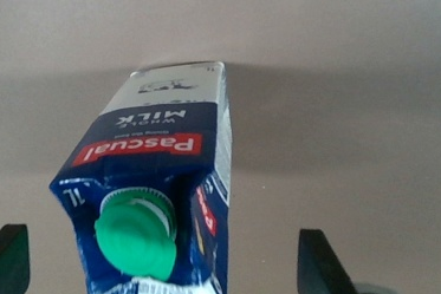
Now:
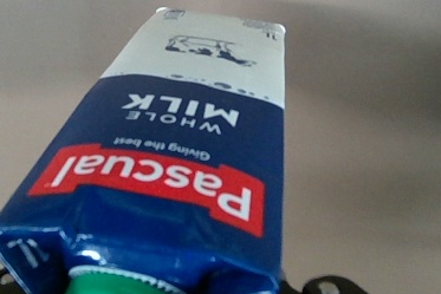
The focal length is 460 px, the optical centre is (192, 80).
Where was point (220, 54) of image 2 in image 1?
moved
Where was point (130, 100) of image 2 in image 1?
moved
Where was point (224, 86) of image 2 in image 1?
moved
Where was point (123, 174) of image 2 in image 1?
moved
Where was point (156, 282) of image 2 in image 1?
moved
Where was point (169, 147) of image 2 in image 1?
moved
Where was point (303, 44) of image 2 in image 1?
out of view
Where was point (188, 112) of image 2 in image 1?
moved
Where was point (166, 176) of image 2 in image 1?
moved
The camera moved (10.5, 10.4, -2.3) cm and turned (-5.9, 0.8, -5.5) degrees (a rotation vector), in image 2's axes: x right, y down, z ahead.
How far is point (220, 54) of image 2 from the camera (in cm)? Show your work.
Match in image 1: it moved, so can't triangulate
Depth by eye ≈ 17.1 cm
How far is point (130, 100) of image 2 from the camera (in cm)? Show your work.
Match in image 1: it moved, so can't triangulate
Depth by eye ≈ 13.5 cm
